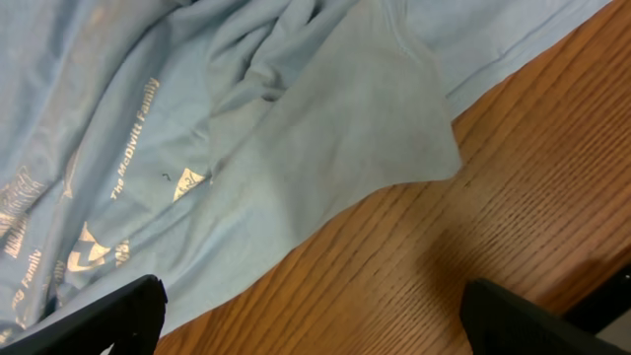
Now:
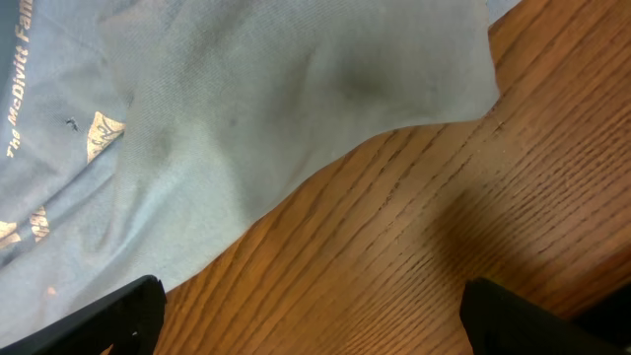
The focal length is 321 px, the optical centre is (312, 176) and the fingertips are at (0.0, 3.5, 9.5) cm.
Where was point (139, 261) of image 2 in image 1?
[202, 280]
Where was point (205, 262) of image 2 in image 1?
[251, 282]
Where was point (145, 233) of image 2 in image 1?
[209, 257]
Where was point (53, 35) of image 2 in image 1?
[162, 117]
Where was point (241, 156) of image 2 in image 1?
[289, 200]
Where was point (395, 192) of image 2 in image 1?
[395, 230]
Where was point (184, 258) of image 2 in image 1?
[237, 277]
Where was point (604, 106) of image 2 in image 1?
[536, 171]
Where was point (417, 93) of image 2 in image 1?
[407, 160]
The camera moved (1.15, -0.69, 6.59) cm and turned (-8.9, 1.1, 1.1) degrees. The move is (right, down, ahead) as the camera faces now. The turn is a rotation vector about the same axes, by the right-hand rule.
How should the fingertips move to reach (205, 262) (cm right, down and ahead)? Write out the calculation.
Match in image 1: (251, 282)
Lens distortion: small
With the camera's turn undone = (251, 282) rotated by (8.9, -1.1, -1.1) degrees = (249, 230)
Parallax in x = 249 - 205 = 44 px
Pixels from centre = 249 - 312 = -63 px
Depth = (focal length * move right - pixels from centre * move ahead) / parallax = (321 * 1.15 - (-63) * 6.59) / 44 = (369.15 - (-415.17)) / 44 = 784.32 / 44 = 17.8 cm
Right of the camera = (x - centre x) * depth / focal length = (205 - 312) * 17.8 / 321 = -5.9 cm
Down from the camera = (y - centre y) * depth / focal length = (262 - 176) * 17.8 / 321 = 4.8 cm
From the fingertips = (right, down, depth) - fingertips = (-5.9, 4.8, 17.8) - (0.0, 3.5, 9.5) = (-5.9, 1.3, 8.3) cm
Would the fingertips close on that exact spot? no
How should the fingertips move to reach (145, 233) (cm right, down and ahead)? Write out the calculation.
Match in image 1: (209, 257)
Lens distortion: small
With the camera's turn undone = (209, 257) rotated by (8.9, -1.1, -1.1) degrees = (206, 208)
Parallax in x = 206 - 145 = 61 px
Pixels from centre = 206 - 312 = -106 px
Depth = (focal length * move right - pixels from centre * move ahead) / parallax = (321 * 1.15 - (-106) * 6.59) / 61 = (369.15 - (-698.54)) / 61 = 1067.69 / 61 = 17.5 cm
Right of the camera = (x - centre x) * depth / focal length = (145 - 312) * 17.5 / 321 = -9.1 cm
Down from the camera = (y - centre y) * depth / focal length = (233 - 176) * 17.5 / 321 = 3.1 cm
From the fingertips = (right, down, depth) - fingertips = (-9.1, 3.1, 17.5) - (0.0, 3.5, 9.5) = (-9.1, -0.4, 8.0) cm
Would the fingertips close on that exact spot? no
